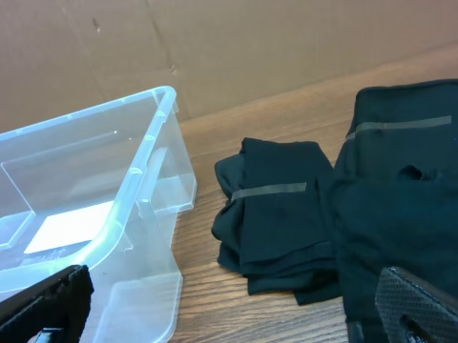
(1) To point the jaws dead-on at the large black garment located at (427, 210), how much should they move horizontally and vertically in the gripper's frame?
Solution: Right: 0.141 m, then down: 0.048 m.
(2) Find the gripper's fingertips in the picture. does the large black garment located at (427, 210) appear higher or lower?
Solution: Higher.
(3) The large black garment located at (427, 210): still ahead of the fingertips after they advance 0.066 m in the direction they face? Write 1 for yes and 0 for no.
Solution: 1
